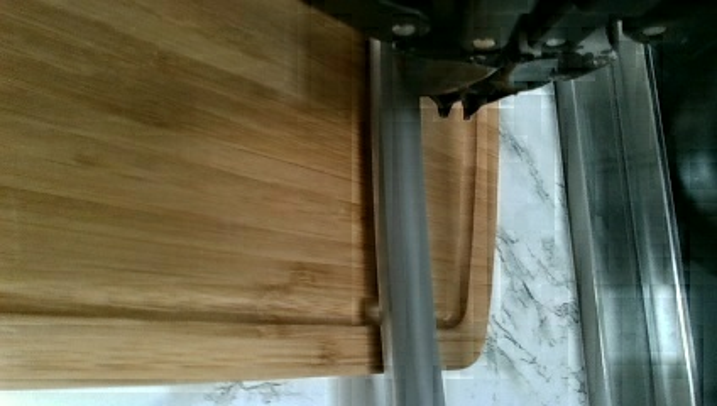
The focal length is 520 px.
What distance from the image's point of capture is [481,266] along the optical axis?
21.1 centimetres

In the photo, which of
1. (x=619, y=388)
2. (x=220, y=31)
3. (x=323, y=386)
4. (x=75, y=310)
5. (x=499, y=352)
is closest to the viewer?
(x=75, y=310)

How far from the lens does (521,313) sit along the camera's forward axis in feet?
0.859

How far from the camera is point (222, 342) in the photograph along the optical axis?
13.4cm

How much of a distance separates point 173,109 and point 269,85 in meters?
0.032

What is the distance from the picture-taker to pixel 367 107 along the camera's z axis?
0.602ft

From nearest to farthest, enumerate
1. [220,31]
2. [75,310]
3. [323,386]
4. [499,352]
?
[75,310], [220,31], [323,386], [499,352]

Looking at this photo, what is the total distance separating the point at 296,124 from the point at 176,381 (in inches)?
3.12

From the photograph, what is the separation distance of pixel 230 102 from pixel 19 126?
0.169 feet

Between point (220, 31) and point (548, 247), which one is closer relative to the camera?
point (220, 31)

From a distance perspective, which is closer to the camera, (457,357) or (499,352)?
(457,357)

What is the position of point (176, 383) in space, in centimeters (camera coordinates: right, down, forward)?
(-4.6, 4.5, 12.6)

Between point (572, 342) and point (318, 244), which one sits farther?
point (572, 342)

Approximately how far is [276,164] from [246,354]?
54 mm

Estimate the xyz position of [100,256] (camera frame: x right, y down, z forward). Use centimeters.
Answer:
(-6.0, 1.3, 11.9)

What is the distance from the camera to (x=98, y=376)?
0.377ft

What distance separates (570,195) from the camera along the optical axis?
1.024 ft

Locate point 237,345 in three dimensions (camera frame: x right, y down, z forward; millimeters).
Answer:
(-34, 39, 137)

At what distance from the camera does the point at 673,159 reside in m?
0.291

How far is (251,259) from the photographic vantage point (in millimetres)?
144

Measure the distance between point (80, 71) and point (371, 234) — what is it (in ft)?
0.314

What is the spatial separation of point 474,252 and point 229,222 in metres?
0.107

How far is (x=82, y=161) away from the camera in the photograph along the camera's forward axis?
0.119 m
